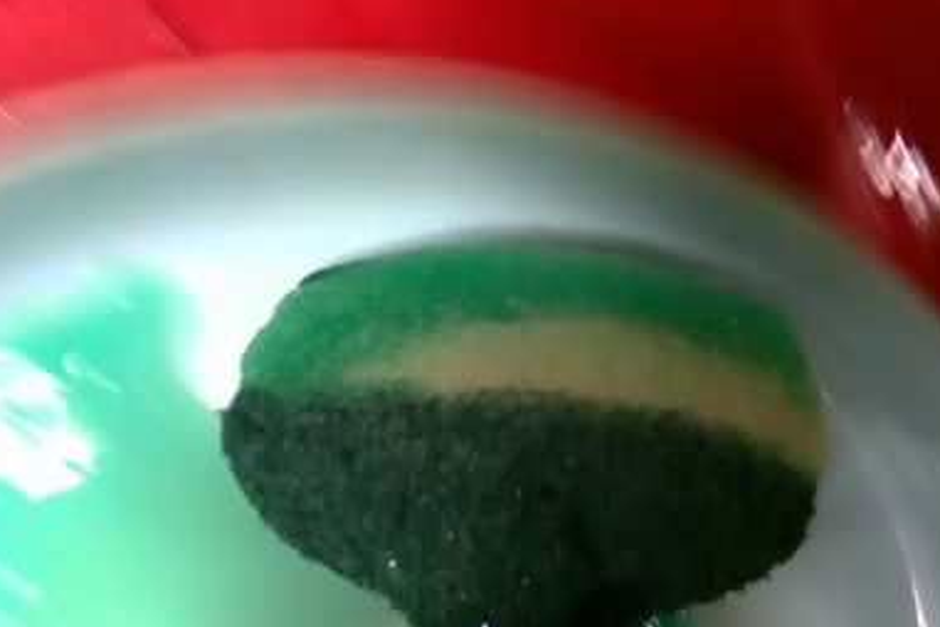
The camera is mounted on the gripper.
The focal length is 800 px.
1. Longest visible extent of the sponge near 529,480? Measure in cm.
6.6
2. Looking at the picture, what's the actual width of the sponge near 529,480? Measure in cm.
4.2
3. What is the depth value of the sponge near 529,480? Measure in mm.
78
